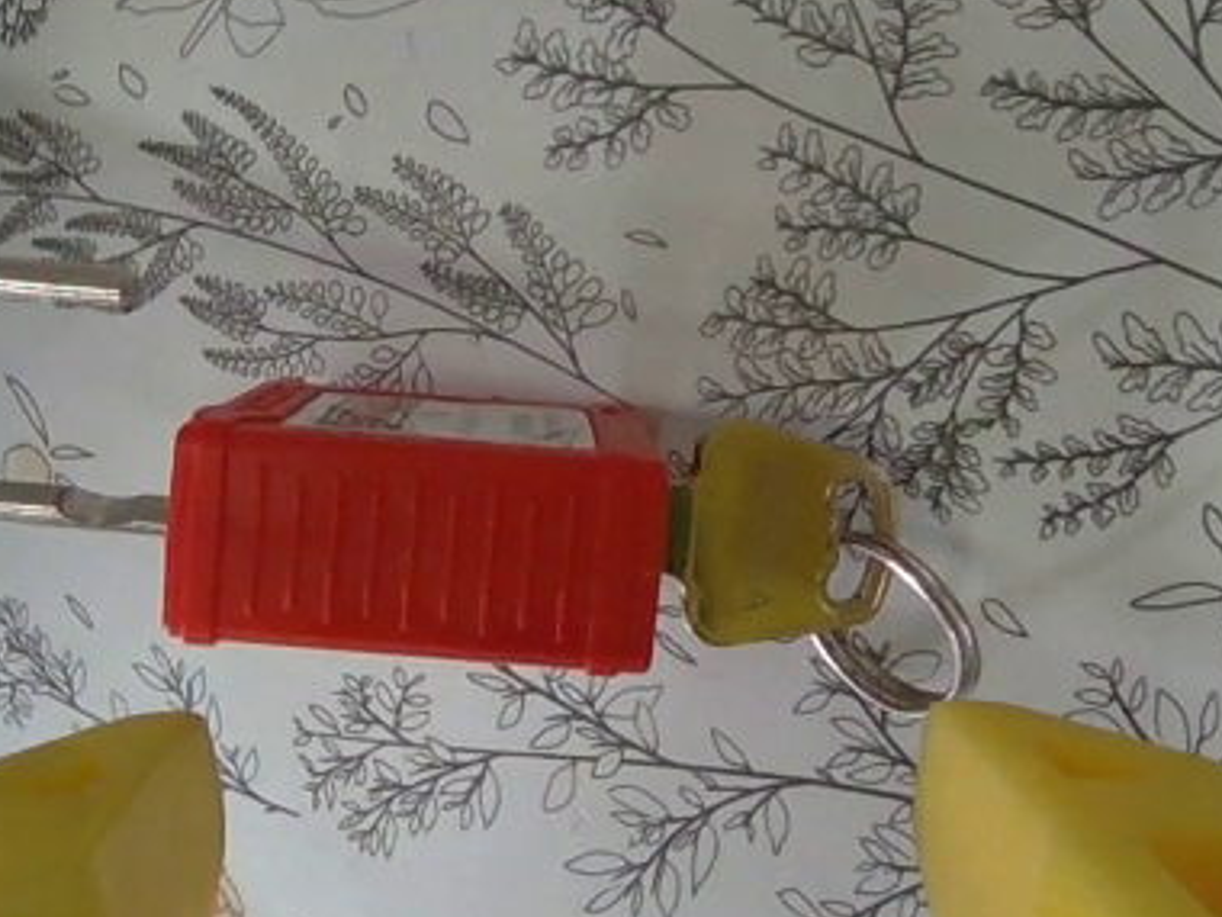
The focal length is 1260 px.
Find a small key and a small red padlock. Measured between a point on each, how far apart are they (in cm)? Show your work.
Small key: pixel (770, 532), depth ≈ 13.2 cm
Small red padlock: pixel (416, 542), depth ≈ 11.5 cm
Difference in the image plane ≈ 3.5 cm
Depth difference = 13.2 - 11.5 = 1.7 cm
Straight-line distance = √(difference in the image plane² + depth difference²) = √(3.5² + 1.7²) = 3.9 cm
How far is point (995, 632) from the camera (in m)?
0.138
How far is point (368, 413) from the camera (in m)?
0.130
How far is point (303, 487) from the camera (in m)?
0.115
